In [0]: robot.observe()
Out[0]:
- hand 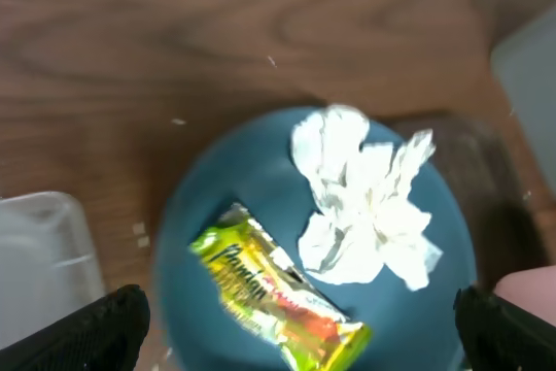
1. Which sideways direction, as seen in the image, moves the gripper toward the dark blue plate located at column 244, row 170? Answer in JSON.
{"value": "left"}
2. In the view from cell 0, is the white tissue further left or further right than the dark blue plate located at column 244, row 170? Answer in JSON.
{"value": "right"}
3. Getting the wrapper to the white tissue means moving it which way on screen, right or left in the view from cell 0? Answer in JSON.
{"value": "right"}
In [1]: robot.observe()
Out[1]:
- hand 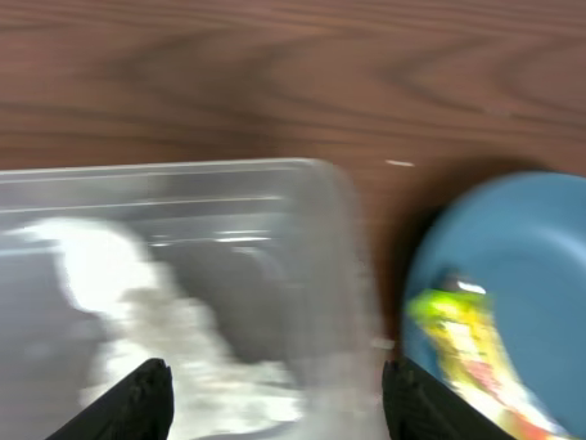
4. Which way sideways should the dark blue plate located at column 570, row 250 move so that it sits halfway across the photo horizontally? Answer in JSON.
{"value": "left"}
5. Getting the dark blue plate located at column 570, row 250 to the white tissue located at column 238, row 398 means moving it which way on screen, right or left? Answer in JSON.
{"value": "left"}
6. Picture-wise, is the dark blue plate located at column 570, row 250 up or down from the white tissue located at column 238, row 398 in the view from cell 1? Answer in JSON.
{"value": "up"}
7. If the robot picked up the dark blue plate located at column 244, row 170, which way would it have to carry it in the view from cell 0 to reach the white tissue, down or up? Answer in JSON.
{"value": "down"}
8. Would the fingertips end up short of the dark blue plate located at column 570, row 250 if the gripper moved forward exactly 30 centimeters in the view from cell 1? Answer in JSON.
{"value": false}
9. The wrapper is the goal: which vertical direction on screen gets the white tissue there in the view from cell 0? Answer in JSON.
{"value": "down"}
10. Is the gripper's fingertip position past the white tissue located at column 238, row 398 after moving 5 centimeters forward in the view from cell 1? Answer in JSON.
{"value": false}
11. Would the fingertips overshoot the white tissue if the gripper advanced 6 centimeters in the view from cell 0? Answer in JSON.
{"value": false}
